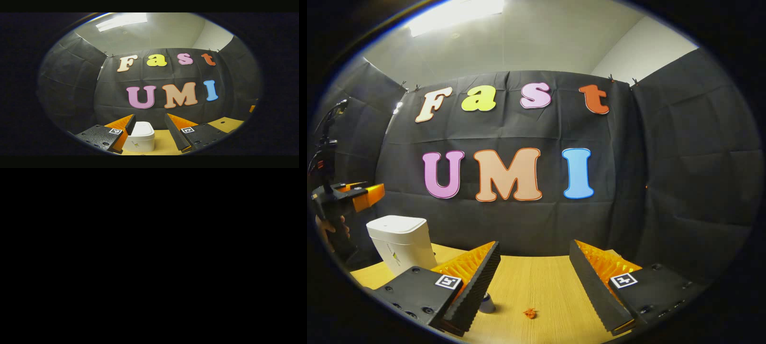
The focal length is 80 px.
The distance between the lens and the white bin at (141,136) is 23.9 centimetres.
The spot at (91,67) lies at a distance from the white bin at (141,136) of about 97.8 centimetres.
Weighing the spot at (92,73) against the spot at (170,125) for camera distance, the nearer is the spot at (170,125).
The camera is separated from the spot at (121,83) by 78.2 centimetres.
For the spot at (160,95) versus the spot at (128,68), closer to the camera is the spot at (160,95).
